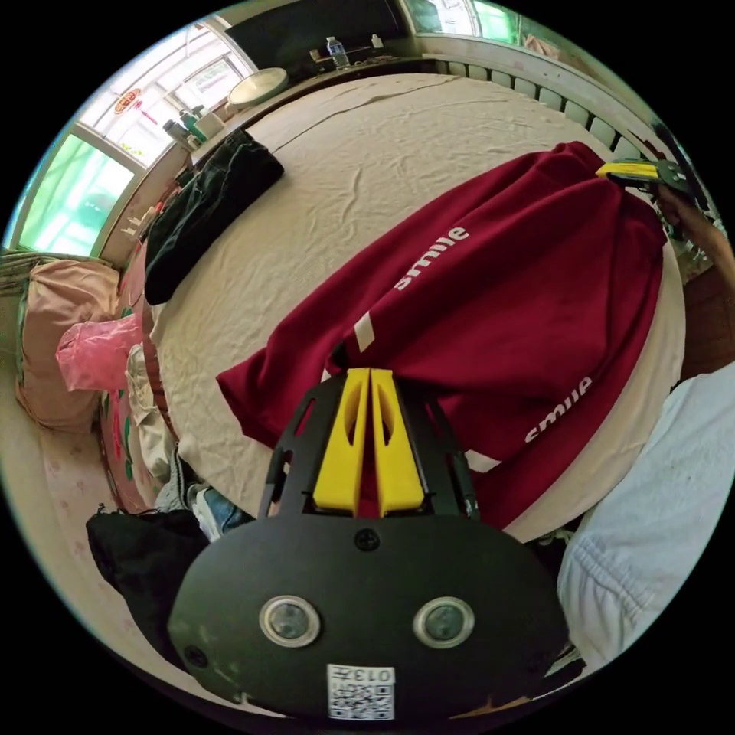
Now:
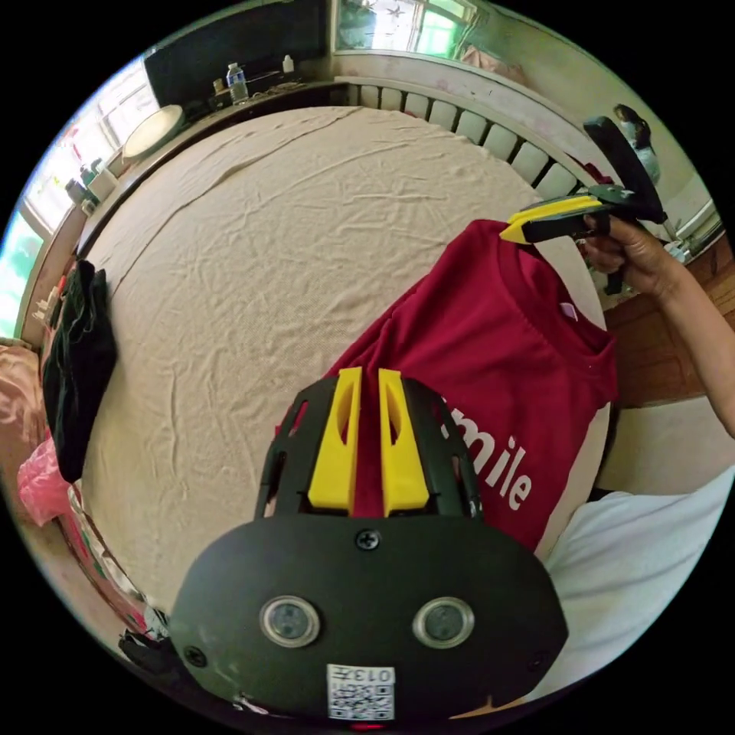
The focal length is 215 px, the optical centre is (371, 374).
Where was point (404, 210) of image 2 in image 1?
[517, 127]
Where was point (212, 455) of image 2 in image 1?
[396, 200]
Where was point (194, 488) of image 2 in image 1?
[364, 226]
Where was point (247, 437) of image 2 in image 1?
[434, 190]
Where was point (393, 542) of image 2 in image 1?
on the gripper
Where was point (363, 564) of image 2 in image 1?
on the gripper
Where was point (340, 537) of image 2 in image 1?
on the gripper
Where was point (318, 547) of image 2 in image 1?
on the gripper
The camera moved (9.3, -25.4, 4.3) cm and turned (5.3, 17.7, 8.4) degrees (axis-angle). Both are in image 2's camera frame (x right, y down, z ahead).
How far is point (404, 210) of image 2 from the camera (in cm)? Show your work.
Same point in image 1: (517, 127)
Lens distortion: too large to triangulate
Depth ~ 22.9 cm
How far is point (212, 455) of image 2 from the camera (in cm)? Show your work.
Same point in image 1: (396, 200)
Lens distortion: too large to triangulate
Depth ~ 16.7 cm
